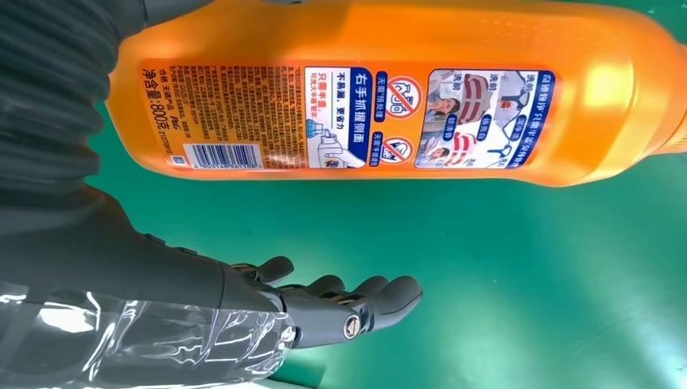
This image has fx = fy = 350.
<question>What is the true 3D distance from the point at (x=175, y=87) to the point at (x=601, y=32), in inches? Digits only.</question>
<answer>5.8</answer>
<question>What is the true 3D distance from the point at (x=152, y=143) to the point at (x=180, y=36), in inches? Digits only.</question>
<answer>1.7</answer>
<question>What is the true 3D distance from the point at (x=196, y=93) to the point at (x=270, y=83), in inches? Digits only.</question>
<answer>1.1</answer>
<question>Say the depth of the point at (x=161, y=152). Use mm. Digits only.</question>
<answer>139</answer>
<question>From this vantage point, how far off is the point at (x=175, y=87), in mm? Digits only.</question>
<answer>123</answer>
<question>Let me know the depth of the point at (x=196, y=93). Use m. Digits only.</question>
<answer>0.124</answer>
